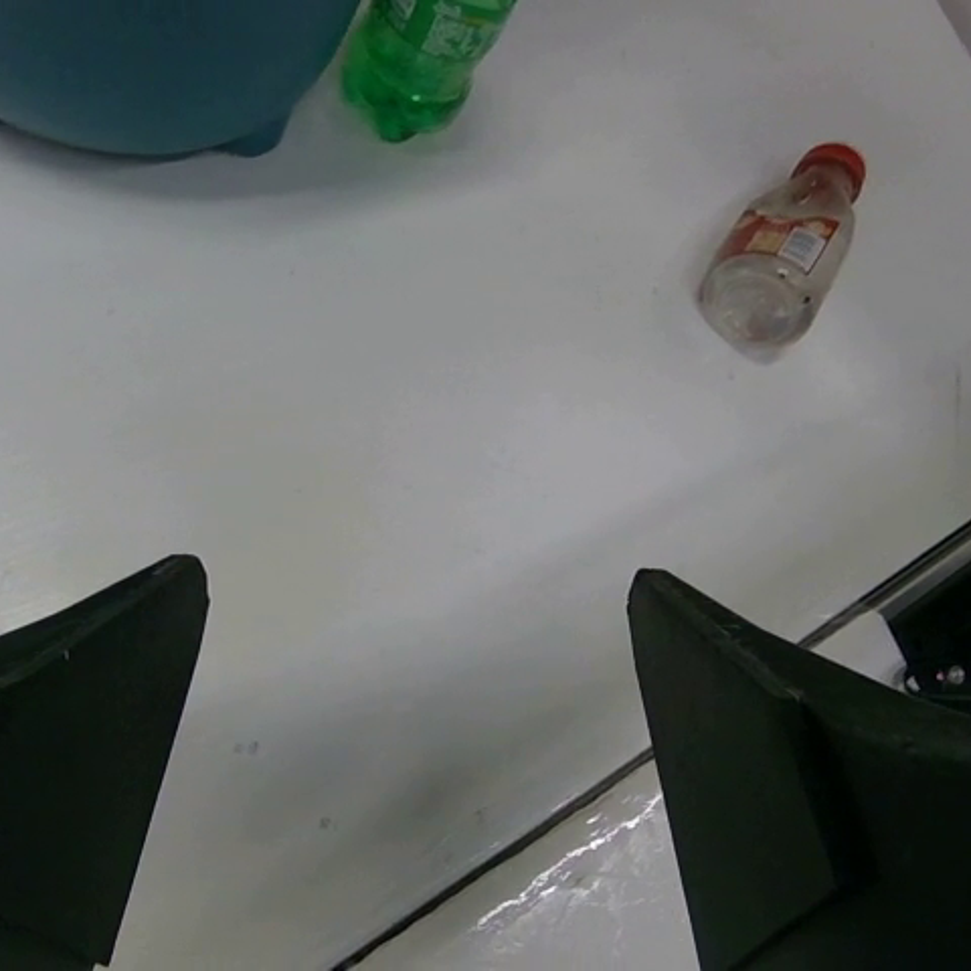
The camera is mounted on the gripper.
the white-orange-green label @ column 448, row 29 horizontal offset from tool tip	right by 0.5 centimetres
the labelled bottle @ column 775, row 268 lateral offset	right by 16.9 centimetres
axial distance tip to the white-orange-green label @ column 448, row 29	26.7 centimetres
